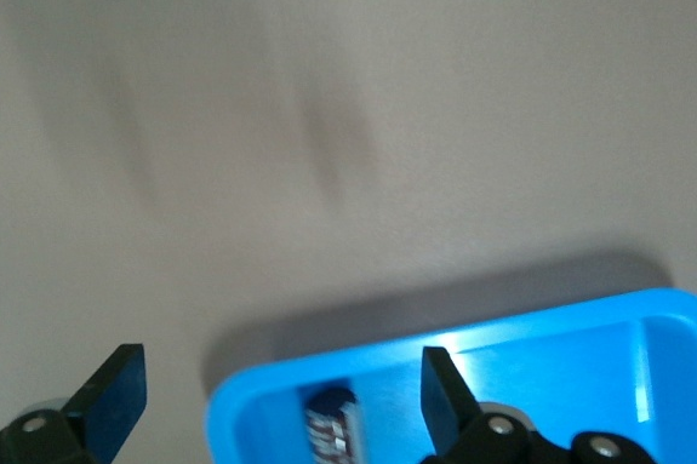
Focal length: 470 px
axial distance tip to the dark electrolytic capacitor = 0.074 meters
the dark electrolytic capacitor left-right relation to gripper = right
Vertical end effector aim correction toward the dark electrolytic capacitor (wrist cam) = down
